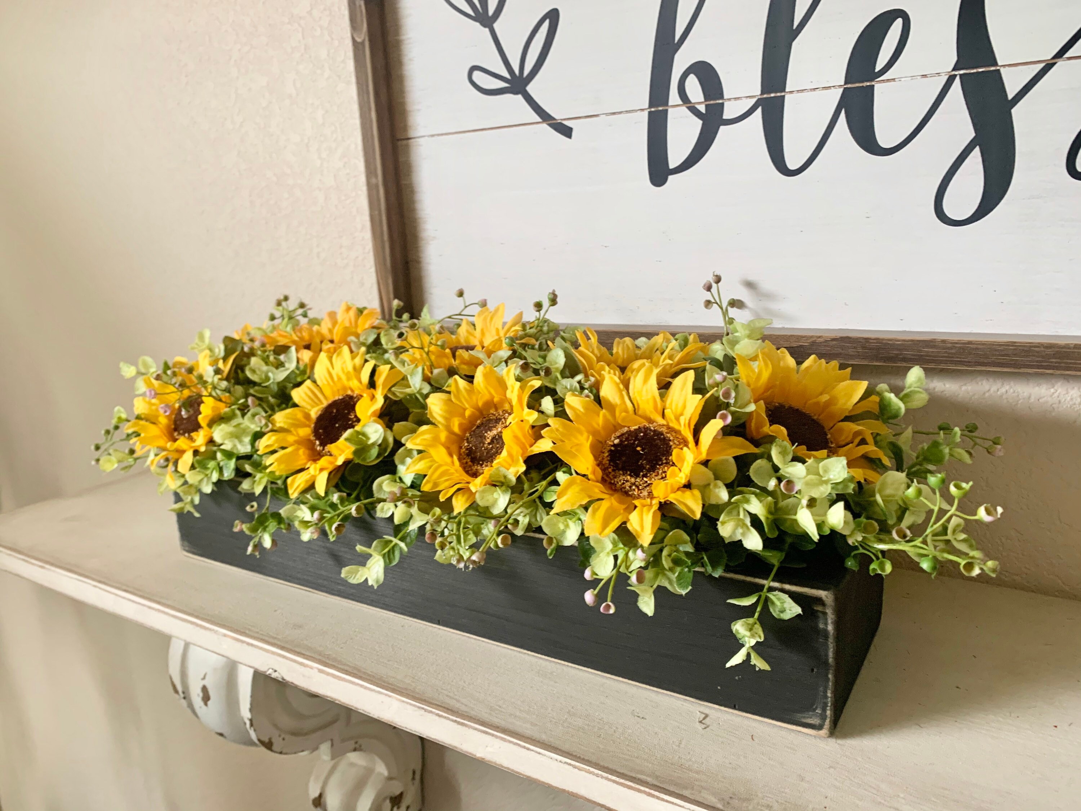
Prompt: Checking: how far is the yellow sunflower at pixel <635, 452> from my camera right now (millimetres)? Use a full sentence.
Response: The distance from the camera to the yellow sunflower at pixel <635, 452> is 493 mm.

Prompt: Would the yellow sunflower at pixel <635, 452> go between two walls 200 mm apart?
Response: Yep

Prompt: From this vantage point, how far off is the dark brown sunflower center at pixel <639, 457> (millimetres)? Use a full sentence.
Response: The picture puts the dark brown sunflower center at pixel <639, 457> at a depth of 491 mm.

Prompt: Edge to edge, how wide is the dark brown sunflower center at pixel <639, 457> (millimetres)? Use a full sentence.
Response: The estimated width of the dark brown sunflower center at pixel <639, 457> is 47 mm.

